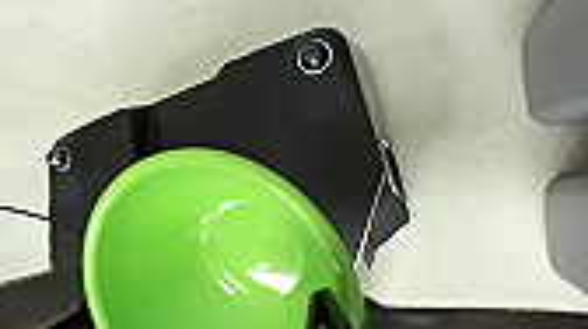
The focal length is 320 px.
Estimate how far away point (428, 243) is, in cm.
68.5
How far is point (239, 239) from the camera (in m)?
0.169
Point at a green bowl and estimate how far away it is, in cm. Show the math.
Pixel: (218, 246)
Endpoints: (85, 239), (337, 239)
Size in the image = 337 - 85 = 252 px
True size ~ 12.0 cm
Distance = focal length * true size / size in the image = 320 * 12.0 / 252 = 15.2 cm
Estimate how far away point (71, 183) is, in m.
0.622
